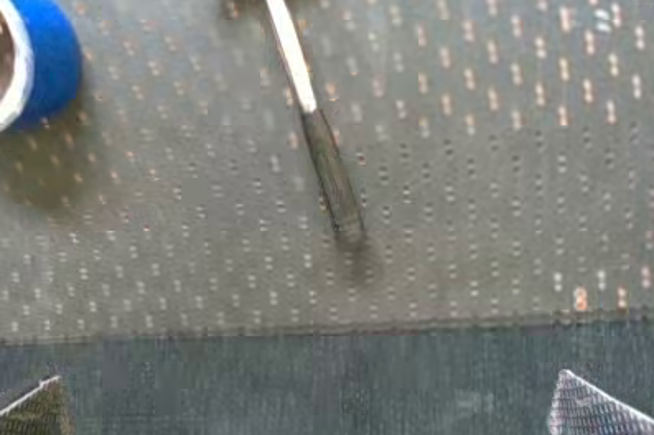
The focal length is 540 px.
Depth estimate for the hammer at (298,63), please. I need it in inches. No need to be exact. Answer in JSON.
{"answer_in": 12}

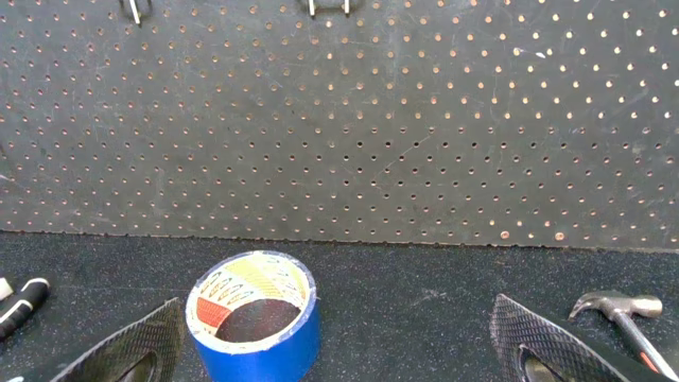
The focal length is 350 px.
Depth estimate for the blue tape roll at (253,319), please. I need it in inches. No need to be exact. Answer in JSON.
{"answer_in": 11}

